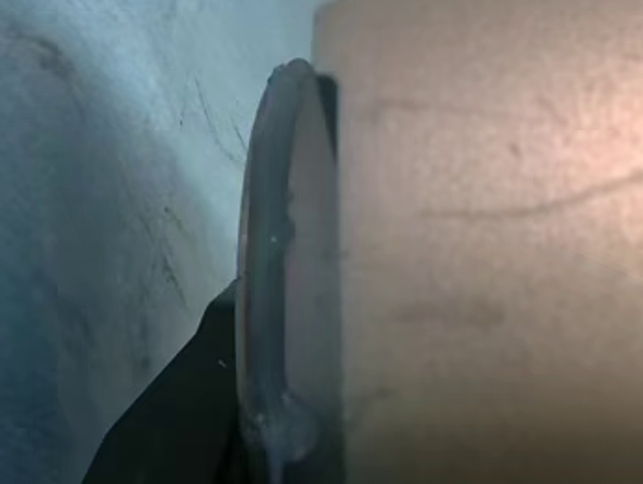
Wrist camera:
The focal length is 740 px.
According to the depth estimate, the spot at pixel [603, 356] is 54 millimetres from the camera.
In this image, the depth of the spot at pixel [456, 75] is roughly 59 millimetres.
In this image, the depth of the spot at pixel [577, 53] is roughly 58 millimetres.
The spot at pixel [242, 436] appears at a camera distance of 69 millimetres.
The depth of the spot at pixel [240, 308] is 69 millimetres.
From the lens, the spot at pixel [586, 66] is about 58 millimetres away.
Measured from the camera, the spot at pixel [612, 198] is 55 millimetres away.
